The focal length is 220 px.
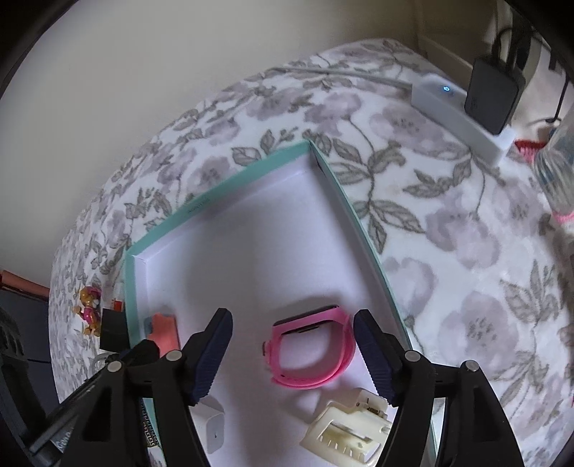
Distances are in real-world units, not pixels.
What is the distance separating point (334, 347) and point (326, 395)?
36 millimetres

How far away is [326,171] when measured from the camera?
157mm

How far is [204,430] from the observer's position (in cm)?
11.9

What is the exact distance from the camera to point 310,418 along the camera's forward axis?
0.126 metres

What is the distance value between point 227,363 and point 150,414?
0.365ft

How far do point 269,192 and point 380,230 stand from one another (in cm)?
10.0

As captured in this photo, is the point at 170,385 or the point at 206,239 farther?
the point at 206,239

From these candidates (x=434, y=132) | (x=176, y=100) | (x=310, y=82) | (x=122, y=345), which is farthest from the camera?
(x=176, y=100)

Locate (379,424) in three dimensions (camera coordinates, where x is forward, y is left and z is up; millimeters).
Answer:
(91, -51, -99)

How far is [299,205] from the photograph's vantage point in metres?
0.177

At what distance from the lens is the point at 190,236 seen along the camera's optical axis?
0.680 ft

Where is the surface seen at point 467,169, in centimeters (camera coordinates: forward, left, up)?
(13.8, -15.6, 7.4)

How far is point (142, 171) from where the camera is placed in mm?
297

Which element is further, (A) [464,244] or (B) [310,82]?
(B) [310,82]

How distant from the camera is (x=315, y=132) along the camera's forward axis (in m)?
0.197

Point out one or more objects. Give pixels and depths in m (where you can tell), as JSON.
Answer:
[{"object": "pink watch", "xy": [312, 356], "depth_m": 0.140}, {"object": "power strip", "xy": [463, 115]}]

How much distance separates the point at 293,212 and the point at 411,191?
98 mm

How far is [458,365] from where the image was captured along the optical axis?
106 mm
